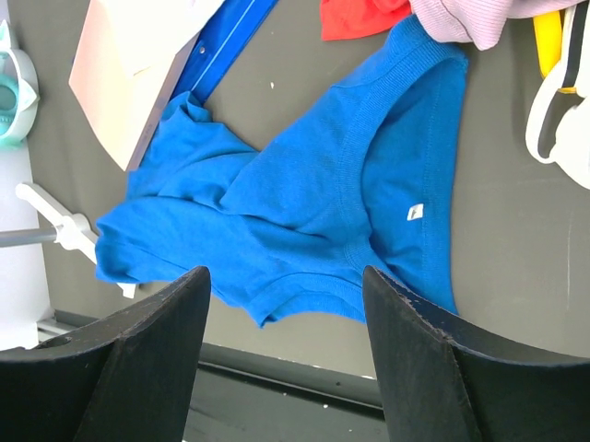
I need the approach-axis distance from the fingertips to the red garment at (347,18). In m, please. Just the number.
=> 0.260
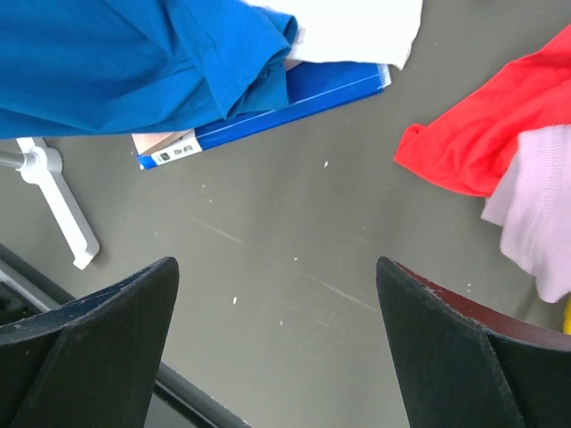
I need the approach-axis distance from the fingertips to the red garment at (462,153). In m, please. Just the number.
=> 0.161
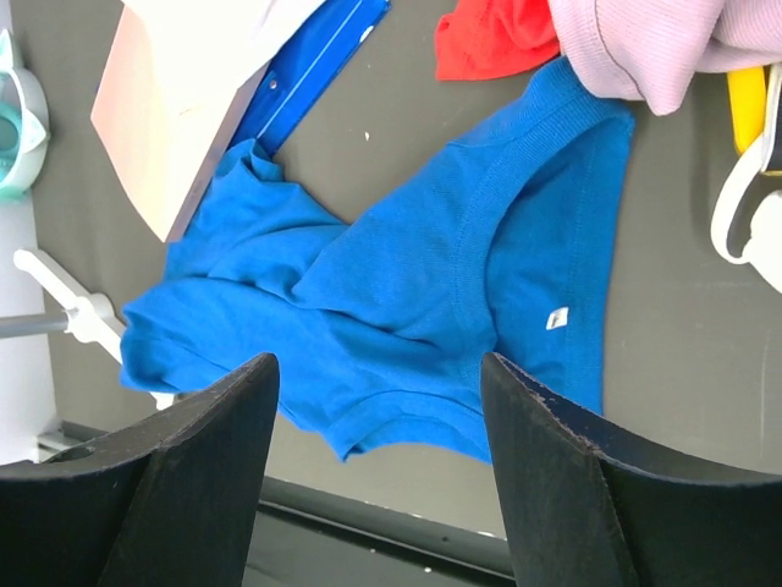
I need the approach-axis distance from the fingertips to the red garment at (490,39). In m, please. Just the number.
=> 0.238
